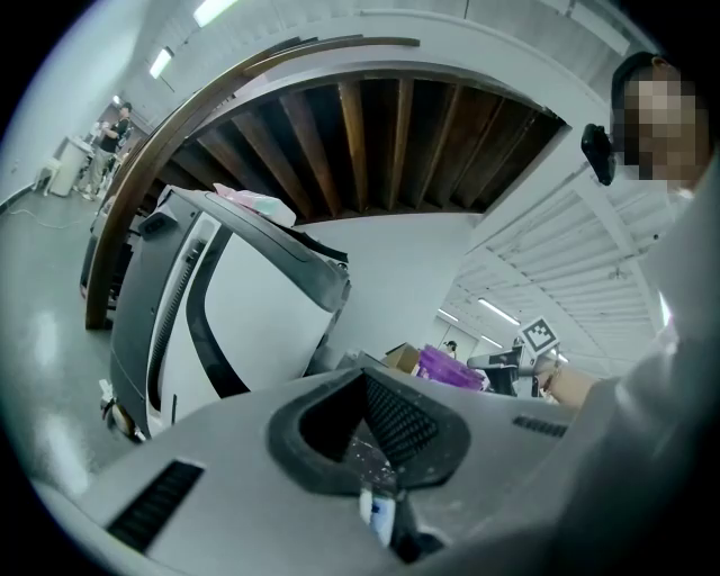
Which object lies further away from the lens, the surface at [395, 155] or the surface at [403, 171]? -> The surface at [403, 171].
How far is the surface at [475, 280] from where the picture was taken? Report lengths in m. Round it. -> 3.2 m.
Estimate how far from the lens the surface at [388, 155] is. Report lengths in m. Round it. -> 1.0 m.
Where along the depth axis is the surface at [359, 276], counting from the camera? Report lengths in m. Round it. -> 1.6 m.
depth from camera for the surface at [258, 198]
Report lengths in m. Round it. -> 0.4 m.
